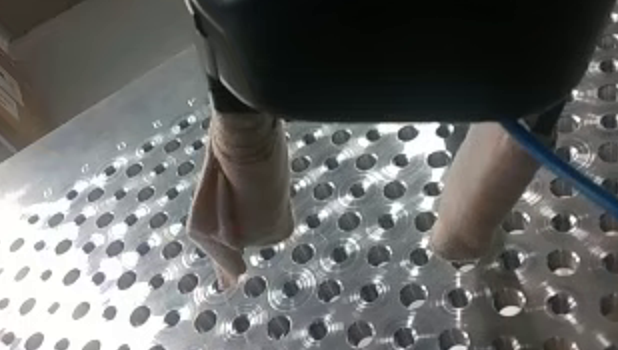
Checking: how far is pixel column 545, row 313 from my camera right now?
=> about 16.7cm
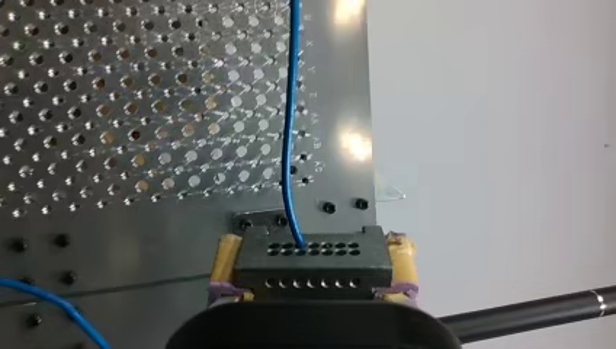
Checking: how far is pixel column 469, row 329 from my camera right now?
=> about 42.6cm
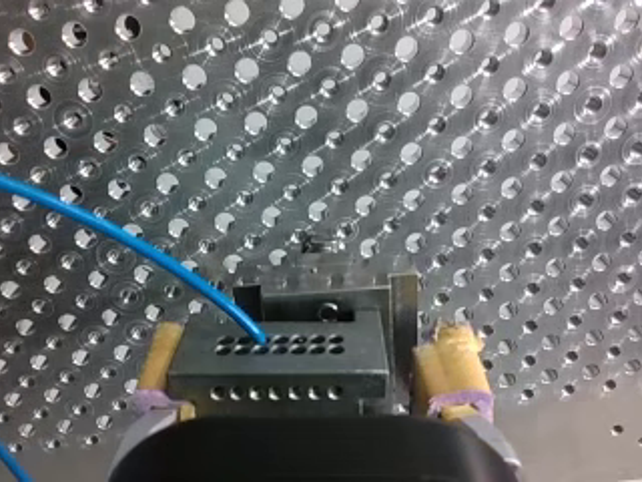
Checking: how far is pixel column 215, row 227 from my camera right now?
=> about 27.1cm
